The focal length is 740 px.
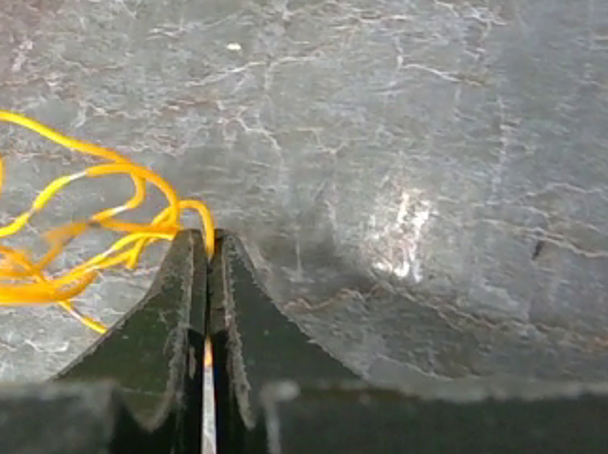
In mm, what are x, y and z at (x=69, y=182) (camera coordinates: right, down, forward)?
(-63, -12, 193)

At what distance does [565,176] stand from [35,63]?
0.14m

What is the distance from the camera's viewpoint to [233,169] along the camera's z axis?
171 mm

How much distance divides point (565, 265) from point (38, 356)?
131 mm

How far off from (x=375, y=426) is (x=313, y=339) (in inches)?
2.19

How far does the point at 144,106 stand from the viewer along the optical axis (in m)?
0.18

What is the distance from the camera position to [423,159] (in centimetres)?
15.3

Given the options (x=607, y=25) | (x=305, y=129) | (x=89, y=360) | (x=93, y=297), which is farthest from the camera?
(x=93, y=297)

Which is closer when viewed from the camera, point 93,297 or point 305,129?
point 305,129

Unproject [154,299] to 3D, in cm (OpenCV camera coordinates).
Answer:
(-2.2, 1.1, 10.8)

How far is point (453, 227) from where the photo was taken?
0.490 feet

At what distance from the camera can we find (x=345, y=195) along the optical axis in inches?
6.28

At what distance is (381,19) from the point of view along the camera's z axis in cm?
15.9

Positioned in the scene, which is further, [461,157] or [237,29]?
[237,29]

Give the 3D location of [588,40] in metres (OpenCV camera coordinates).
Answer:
(0.053, -0.035, 0.141)

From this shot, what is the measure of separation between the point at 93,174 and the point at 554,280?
0.11 meters

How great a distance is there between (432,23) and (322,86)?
0.088 ft

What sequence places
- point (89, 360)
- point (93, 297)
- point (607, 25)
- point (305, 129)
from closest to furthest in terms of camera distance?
point (89, 360) < point (607, 25) < point (305, 129) < point (93, 297)

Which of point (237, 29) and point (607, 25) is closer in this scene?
point (607, 25)

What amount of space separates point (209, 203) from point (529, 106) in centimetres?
7.3

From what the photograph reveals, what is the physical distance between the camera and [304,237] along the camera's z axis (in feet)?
0.53

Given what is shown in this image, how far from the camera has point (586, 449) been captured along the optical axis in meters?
0.04

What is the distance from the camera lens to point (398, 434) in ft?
0.12
